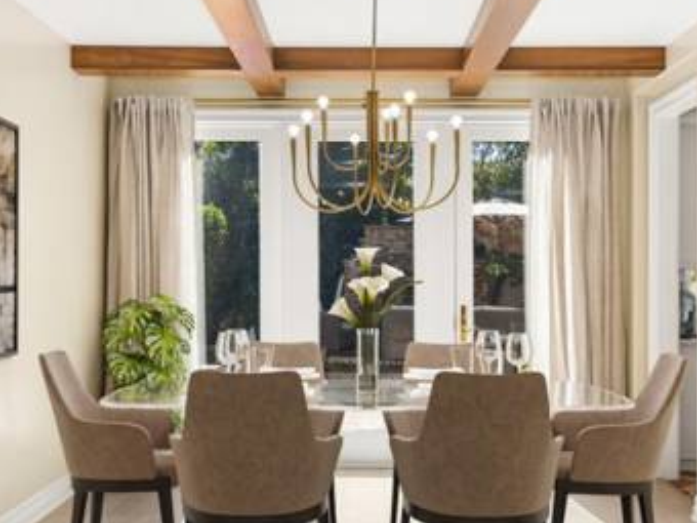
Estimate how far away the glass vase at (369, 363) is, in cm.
403.1
